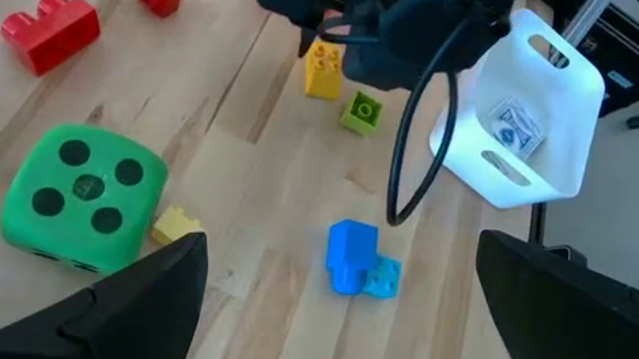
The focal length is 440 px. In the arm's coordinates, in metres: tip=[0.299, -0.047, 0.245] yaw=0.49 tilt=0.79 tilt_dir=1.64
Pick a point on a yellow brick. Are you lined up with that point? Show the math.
Yellow brick: pixel (325, 53)
Where the gripper would land if it went straight down: (191, 305)
Offset right in the picture ≈ 0.104 m
Offset up in the picture ≈ 0.238 m
Picture right, in the arm's axes = (cos(yaw), sin(yaw)) = (cos(0.49), sin(0.49)) = (0.882, 0.471)
Picture up, in the arm's axes = (-sin(yaw), cos(yaw)) = (-0.471, 0.882)
Move = offset right × picture right + offset up × picture up = 0.104 × (0.882, 0.471) + 0.238 × (-0.471, 0.882) = (-0.020, 0.259) m
Goal = tip + move = (0.299, -0.047) + (-0.020, 0.259) = (0.279, 0.212) m
Distance to move = √((-0.020)² + 0.259²) = 0.260 m
Lined up (within 0.02 m)? 0.260 ≥ 0.02, so no
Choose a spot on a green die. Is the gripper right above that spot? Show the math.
Green die: pixel (90, 180)
Where the gripper would land if it went straight down: (191, 305)
Offset right in the picture ≈ -0.077 m
Offset up in the picture ≈ 0.066 m
Picture right, in the arm's axes = (cos(yaw), sin(yaw)) = (cos(0.49), sin(0.49)) = (0.882, 0.471)
Picture up, in the arm's axes = (-sin(yaw), cos(yaw)) = (-0.471, 0.882)
Move = offset right × picture right + offset up × picture up = -0.077 × (0.882, 0.471) + 0.066 × (-0.471, 0.882) = (-0.099, 0.022) m
Goal = tip + move = (0.299, -0.047) + (-0.099, 0.022) = (0.200, -0.025) m
Distance to move = √((-0.099)² + 0.022²) = 0.101 m
Lined up (within 0.02 m)? 0.101 ≥ 0.02, so no
